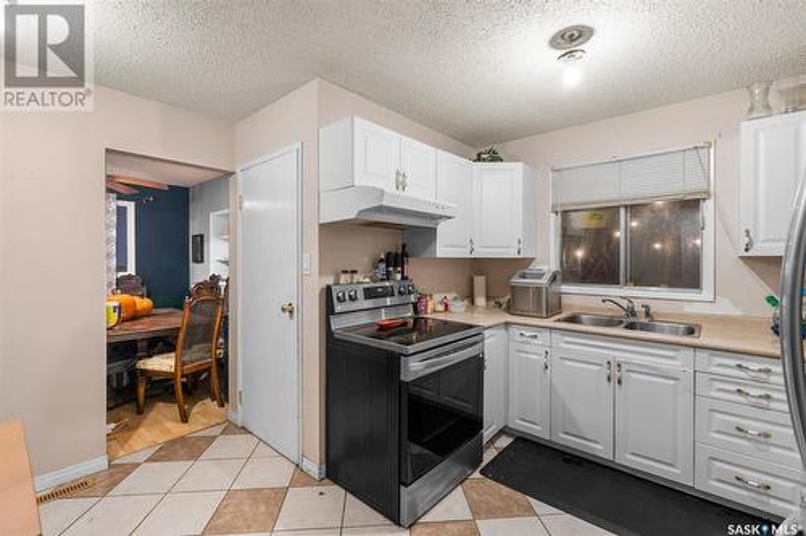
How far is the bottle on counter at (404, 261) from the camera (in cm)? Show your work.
Endpoints: (404, 243), (404, 279)
Physical size ≈ 27.3 cm
Size in the image = 279 − 243 = 36 px
Focal length ≈ 370 px
Distance = focal length × physical size ÷ size in the image = 370 × 27.3 ÷ 36 = 280.6 cm
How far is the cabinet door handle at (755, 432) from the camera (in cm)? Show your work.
Endpoints: (734, 428), (771, 436)
Physical size ≈ 19.2 cm
Size in the image = √((771 − 734)² + (436 − 428)²) = 38 px
Distance = focal length × physical size ÷ size in the image = 370 × 19.2 ÷ 38 = 186.9 cm
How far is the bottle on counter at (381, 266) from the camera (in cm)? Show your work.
Endpoints: (383, 253), (382, 281)
Physical size ≈ 20.0 cm
Size in the image = √((383 − 382)² + (281 − 253)²) = 28 px
Distance = focal length × physical size ÷ size in the image = 370 × 20.0 ÷ 28 = 264.3 cm
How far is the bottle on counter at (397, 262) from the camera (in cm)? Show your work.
Endpoints: (399, 248), (396, 280)
Physical size ≈ 23.6 cm
Size in the image = √((399 − 396)² + (280 − 248)²) = 32 px
Distance = focal length × physical size ÷ size in the image = 370 × 23.6 ÷ 32 = 272.9 cm
